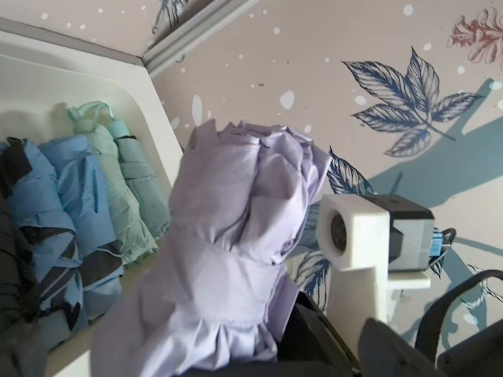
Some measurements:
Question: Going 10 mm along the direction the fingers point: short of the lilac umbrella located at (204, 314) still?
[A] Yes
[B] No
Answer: A

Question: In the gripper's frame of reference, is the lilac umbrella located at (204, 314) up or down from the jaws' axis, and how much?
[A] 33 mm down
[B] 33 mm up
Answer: A

